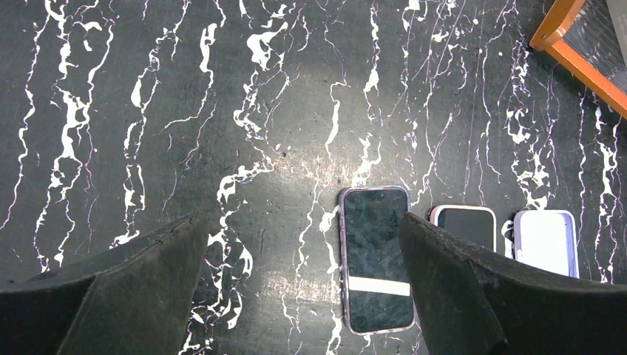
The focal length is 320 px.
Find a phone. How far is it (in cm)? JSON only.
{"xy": [379, 312], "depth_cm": 33.2}
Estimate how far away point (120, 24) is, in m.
0.31
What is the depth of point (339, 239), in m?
0.33
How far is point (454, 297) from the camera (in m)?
0.09
